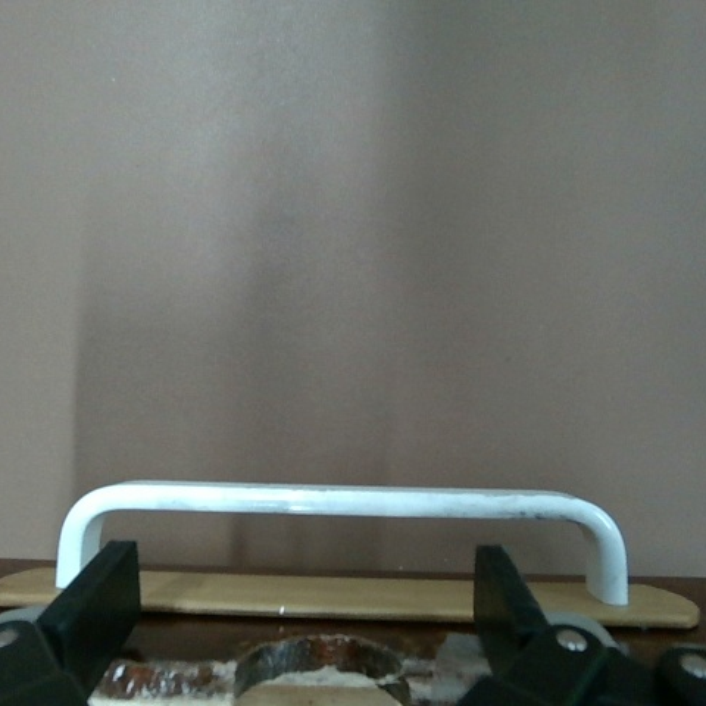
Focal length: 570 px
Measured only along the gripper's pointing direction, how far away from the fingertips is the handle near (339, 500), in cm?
1.4 centimeters
